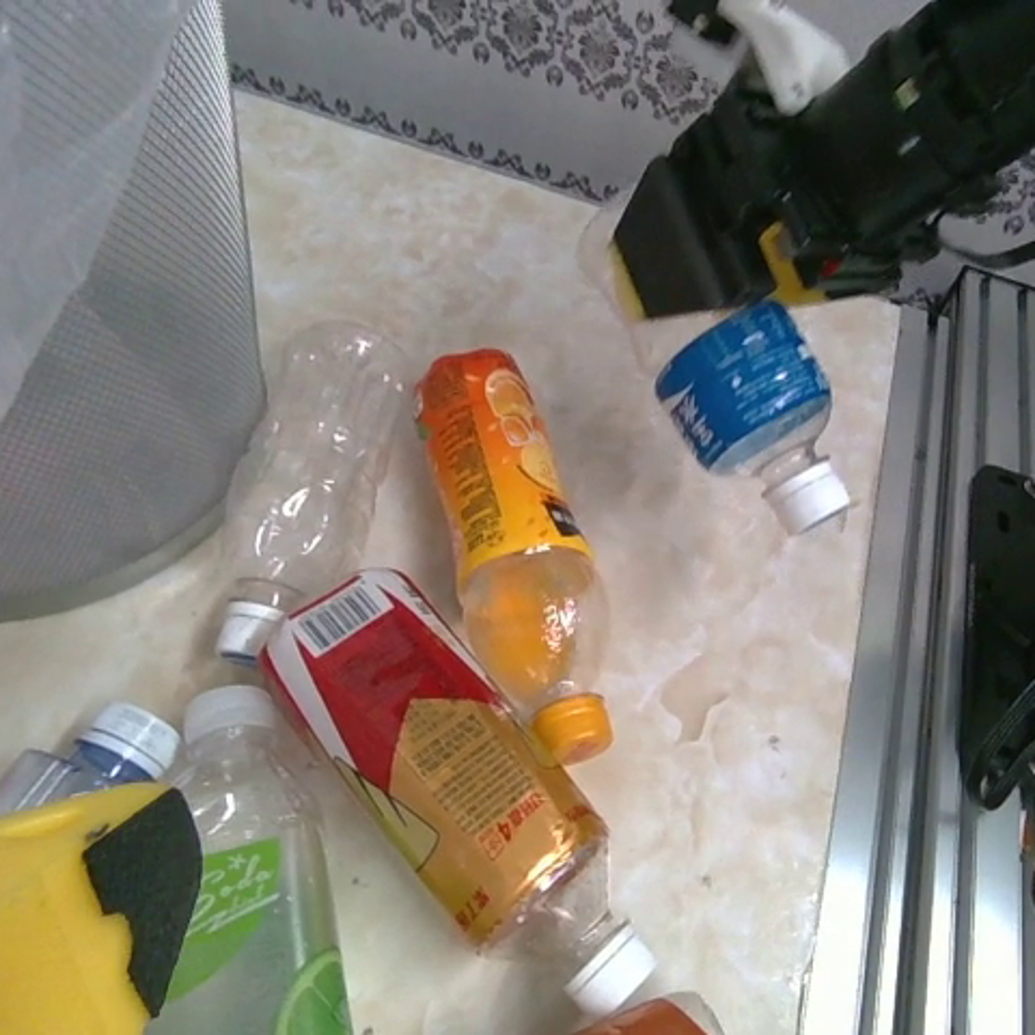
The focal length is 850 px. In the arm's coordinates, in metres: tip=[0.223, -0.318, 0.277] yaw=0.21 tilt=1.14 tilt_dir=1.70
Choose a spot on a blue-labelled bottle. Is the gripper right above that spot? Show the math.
Blue-labelled bottle: pixel (742, 397)
Going straight down, the gripper lands: below the image
Gap right in the image ≈ 0.069 m
Gap up in the image ≈ 0.210 m
Image right, in the arm's axes = (cos(yaw), sin(yaw)) = (cos(0.21), sin(0.21)) = (0.978, 0.208)
Image up, in the arm's axes = (-sin(yaw), cos(yaw)) = (-0.208, 0.978)
Move = gap right * image right + gap up * image up = 0.069 * (0.978, 0.208) + 0.210 * (-0.208, 0.978) = (0.024, 0.220) m
Target = tip + move = (0.223, -0.318) + (0.024, 0.220) = (0.247, -0.098) m
Distance to move = sqrt(0.024^2 + 0.220^2) = 0.221 m
Lined up (within 0.02 m)? 0.221 >= 0.02, so no
